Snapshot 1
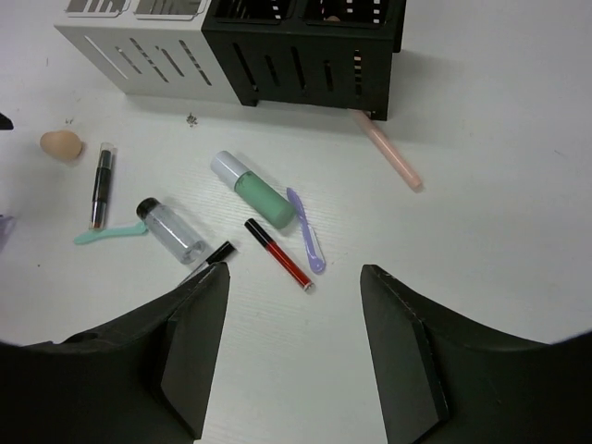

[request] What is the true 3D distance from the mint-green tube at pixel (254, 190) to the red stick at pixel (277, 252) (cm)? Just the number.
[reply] 7
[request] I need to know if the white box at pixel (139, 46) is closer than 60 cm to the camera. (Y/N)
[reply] Y
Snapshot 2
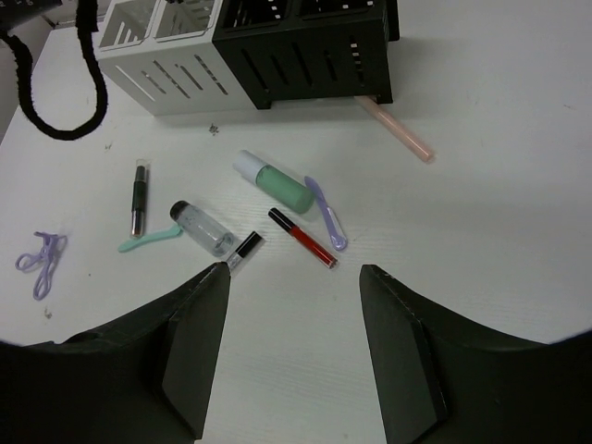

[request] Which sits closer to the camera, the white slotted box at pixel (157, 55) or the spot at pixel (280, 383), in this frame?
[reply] spot at pixel (280, 383)
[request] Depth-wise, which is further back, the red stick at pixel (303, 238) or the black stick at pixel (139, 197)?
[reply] black stick
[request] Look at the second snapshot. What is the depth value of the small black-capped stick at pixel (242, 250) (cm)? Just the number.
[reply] 44
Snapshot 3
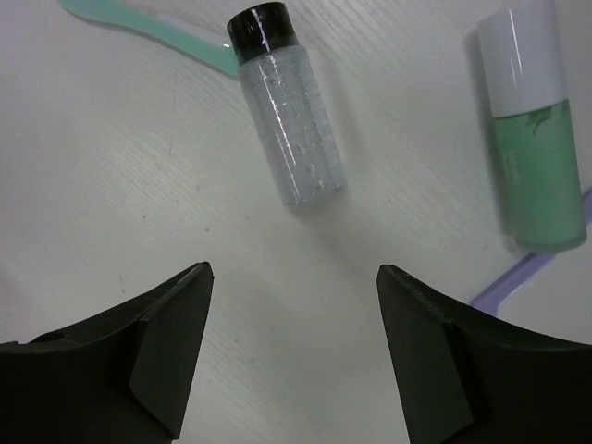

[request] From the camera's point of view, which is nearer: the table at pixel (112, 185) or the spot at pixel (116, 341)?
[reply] spot at pixel (116, 341)
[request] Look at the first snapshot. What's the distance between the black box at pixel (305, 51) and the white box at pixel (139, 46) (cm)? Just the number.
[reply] 20
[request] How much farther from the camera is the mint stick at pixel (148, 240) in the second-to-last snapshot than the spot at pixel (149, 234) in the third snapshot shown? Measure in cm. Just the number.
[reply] 28
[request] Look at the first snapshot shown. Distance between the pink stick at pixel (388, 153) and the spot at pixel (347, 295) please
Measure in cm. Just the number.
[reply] 17
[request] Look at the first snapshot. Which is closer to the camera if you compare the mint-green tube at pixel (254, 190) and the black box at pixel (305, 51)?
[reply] black box
